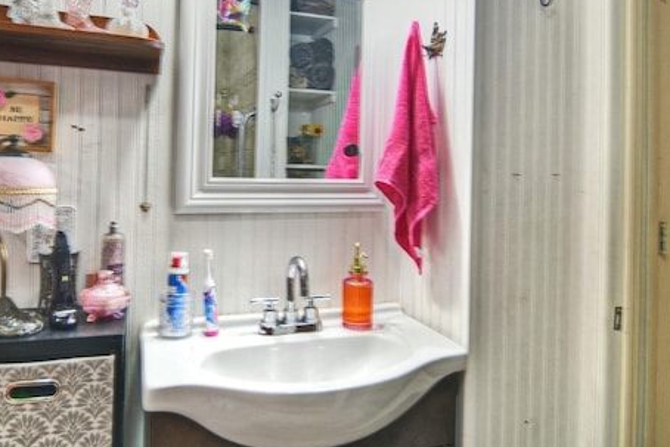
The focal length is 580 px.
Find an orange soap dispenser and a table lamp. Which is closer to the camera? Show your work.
Orange soap dispenser: at (357, 294), depth ≈ 136.1 cm
Table lamp: at (12, 211), depth ≈ 105.3 cm
Compare the depths: 105.3 < 136.1
Closer to the camera: table lamp
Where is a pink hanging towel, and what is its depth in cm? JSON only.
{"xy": [411, 152], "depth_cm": 134.3}
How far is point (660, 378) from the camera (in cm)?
136.8
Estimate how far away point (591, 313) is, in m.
1.325
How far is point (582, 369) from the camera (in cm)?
132.5
